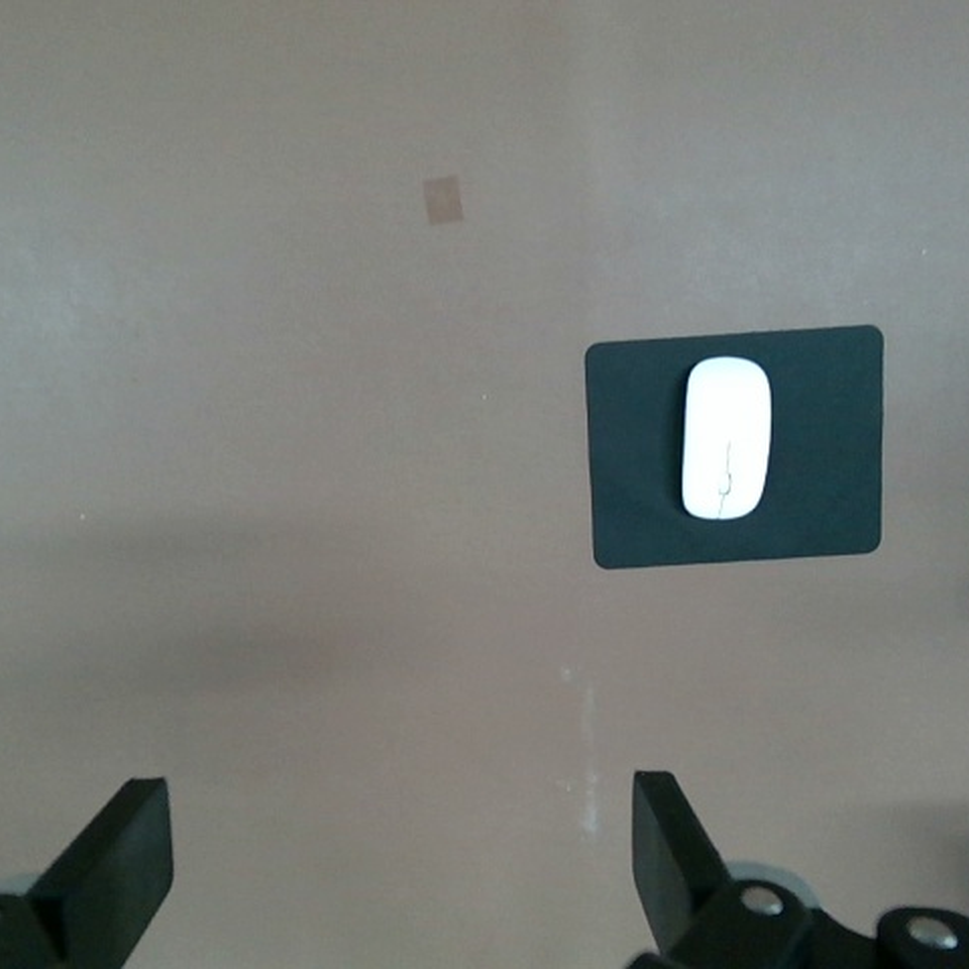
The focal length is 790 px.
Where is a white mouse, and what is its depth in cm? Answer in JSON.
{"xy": [727, 392], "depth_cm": 53.4}
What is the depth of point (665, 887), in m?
0.125
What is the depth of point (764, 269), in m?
0.533
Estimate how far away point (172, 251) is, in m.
0.542
